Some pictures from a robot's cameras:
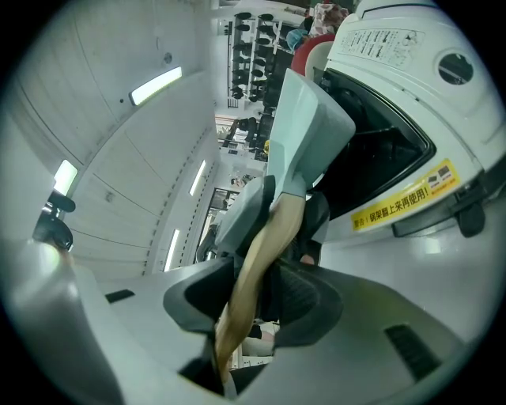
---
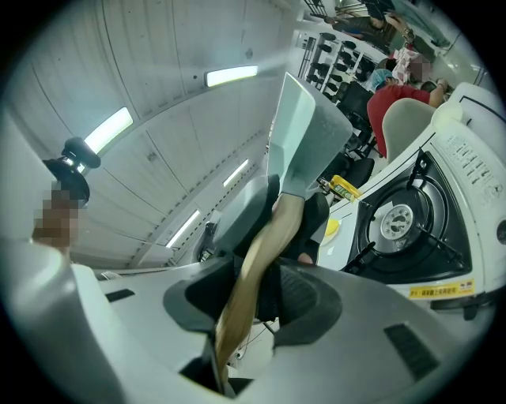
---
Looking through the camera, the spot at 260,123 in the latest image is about 3.38 m away.
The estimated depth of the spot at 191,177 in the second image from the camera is 2.45 m.
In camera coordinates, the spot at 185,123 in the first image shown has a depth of 2.38 m.
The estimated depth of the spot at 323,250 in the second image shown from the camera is 0.42 m.
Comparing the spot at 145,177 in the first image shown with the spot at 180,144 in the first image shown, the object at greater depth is the spot at 180,144 in the first image shown.
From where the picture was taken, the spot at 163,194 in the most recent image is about 2.02 m away.
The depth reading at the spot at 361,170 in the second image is 1.05 m.
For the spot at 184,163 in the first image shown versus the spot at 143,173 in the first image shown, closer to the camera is the spot at 143,173 in the first image shown.
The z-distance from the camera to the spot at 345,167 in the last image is 1.29 m.
